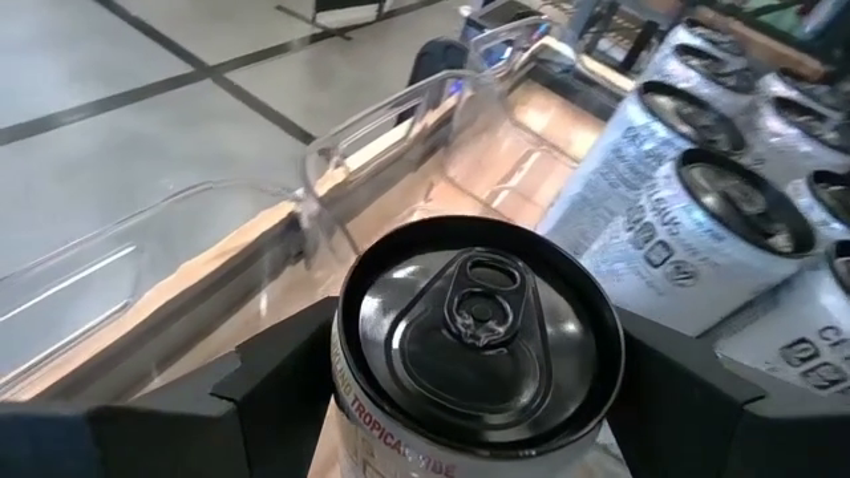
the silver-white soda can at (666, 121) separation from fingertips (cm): 13
